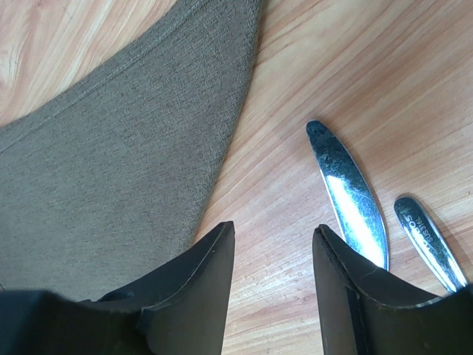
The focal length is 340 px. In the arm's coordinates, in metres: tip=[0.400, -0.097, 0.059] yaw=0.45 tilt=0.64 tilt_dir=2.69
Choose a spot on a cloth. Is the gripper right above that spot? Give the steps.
Cloth: at (75, 190)
Going straight down, the gripper lands at: (306, 193)
Gap right in the picture ≈ -0.195 m
Gap up in the picture ≈ -0.031 m
Picture right, in the arm's axes = (cos(yaw), sin(yaw)) = (cos(0.45), sin(0.45)) = (0.900, 0.435)
Picture up, in the arm's axes = (-sin(yaw), cos(yaw)) = (-0.435, 0.900)
Move = gap right * picture right + gap up * picture up = -0.195 * (0.900, 0.435) + (-0.031) * (-0.435, 0.900) = (-0.162, -0.113) m
New position = tip + move = (0.400, -0.097) + (-0.162, -0.113) = (0.238, -0.210) m
Distance to move = sqrt((-0.162)^2 + (-0.113)^2) = 0.198 m
Lined up (within 0.02 m)? 0.198 >= 0.02, so no
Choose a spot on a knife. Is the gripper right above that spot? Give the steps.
Knife: at (354, 203)
Going straight down, the gripper lands at: (306, 193)
Gap right in the picture ≈ 0.027 m
Gap up in the picture ≈ 0.000 m
Picture right, in the arm's axes = (cos(yaw), sin(yaw)) = (cos(0.45), sin(0.45)) = (0.900, 0.435)
Picture up, in the arm's axes = (-sin(yaw), cos(yaw)) = (-0.435, 0.900)
Move = gap right * picture right + gap up * picture up = 0.027 * (0.900, 0.435) + 0.000 * (-0.435, 0.900) = (0.024, 0.012) m
New position = tip + move = (0.400, -0.097) + (0.024, 0.012) = (0.424, -0.085) m
Distance to move = sqrt(0.024^2 + 0.012^2) = 0.027 m
Lined up (within 0.02 m)? 0.027 >= 0.02, so no
